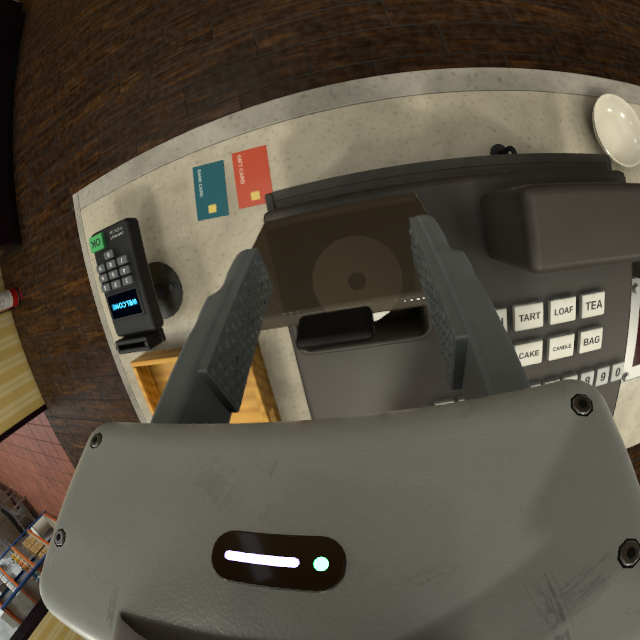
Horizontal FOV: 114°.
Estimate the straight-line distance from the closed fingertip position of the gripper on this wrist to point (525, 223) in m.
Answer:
0.129

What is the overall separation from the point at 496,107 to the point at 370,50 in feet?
3.617

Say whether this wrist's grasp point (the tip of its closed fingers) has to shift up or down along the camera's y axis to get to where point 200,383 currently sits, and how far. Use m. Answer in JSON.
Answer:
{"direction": "down", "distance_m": 0.052}

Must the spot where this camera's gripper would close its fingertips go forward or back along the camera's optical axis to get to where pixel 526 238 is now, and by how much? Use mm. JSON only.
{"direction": "forward", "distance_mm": 30}

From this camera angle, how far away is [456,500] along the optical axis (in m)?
0.034

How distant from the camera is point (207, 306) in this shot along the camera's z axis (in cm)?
10.9

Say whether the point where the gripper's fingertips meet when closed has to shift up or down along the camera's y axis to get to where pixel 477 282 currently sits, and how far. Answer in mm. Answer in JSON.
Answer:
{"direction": "down", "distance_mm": 23}

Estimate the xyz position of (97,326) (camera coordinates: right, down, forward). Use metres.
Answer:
(-1.381, 0.040, 1.667)

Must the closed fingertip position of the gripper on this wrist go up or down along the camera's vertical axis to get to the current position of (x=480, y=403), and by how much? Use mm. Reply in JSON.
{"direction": "down", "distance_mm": 47}

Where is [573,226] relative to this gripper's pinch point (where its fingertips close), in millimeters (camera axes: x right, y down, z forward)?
(157, -27, 15)

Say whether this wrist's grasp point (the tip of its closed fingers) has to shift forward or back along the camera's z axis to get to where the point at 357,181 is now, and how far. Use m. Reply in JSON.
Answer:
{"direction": "forward", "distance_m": 0.146}

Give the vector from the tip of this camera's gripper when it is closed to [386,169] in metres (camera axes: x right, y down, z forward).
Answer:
(0.056, -0.110, 0.138)

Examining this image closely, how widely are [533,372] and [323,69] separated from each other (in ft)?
4.588

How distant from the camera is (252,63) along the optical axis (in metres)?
1.112

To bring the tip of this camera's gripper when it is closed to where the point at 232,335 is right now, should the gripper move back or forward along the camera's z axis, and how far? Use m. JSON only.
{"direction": "back", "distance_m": 0.039}

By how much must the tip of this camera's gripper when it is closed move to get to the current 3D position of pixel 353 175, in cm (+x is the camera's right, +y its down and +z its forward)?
(2.5, -10.5, 14.5)

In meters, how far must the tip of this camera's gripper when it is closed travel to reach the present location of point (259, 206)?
0.331

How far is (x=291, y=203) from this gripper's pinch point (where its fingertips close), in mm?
186

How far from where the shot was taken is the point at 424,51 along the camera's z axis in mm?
989

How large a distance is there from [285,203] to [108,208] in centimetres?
39.4
